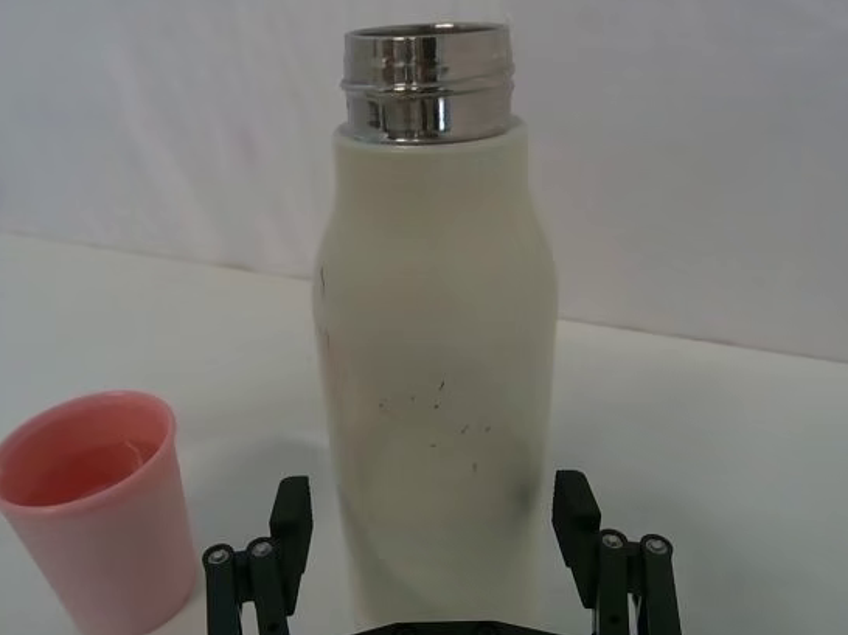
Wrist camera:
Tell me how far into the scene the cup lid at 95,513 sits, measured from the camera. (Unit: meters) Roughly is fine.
0.21m or so.
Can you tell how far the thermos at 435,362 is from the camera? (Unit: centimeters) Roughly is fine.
Approximately 14cm.
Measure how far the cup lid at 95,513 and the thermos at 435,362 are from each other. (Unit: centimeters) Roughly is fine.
Around 15cm, point to point.
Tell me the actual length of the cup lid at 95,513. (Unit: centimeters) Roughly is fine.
It's about 10cm long.
